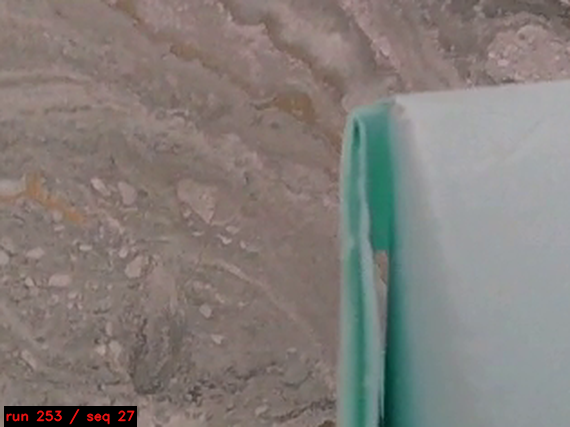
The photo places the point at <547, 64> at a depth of 19.8 centimetres.
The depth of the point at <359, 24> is 18.8 centimetres.
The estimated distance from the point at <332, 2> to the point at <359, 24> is 0.9 centimetres.
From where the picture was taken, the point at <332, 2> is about 18.7 centimetres away.
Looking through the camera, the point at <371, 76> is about 18.6 centimetres away.
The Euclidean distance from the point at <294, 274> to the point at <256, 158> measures 2.9 centimetres.
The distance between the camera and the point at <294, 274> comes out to 17.1 centimetres.
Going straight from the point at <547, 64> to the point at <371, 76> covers 5.4 centimetres.
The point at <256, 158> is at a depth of 17.5 centimetres.
